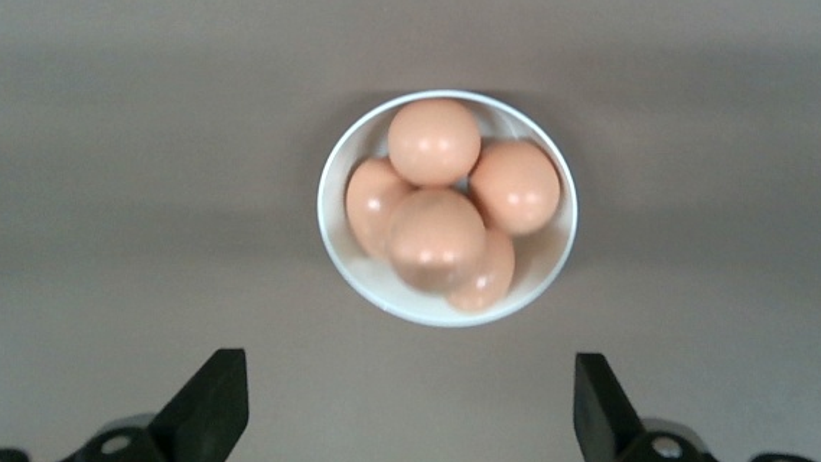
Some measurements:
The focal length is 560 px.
Operator: Is the robot hand farther left than the small smooth orange-brown egg located at <514, 184>?
[A] Yes
[B] No
Robot: [A]
Operator: Assuming the gripper stays put, which way should the white bowl located at <543, 251> be moved to align with it? Choose left or right.
[A] right
[B] left
Robot: [B]
Operator: Is 8 cm forward too far, in the sense that the gripper's fingertips would go past the white bowl located at <543, 251>?
[A] Yes
[B] No
Robot: [B]
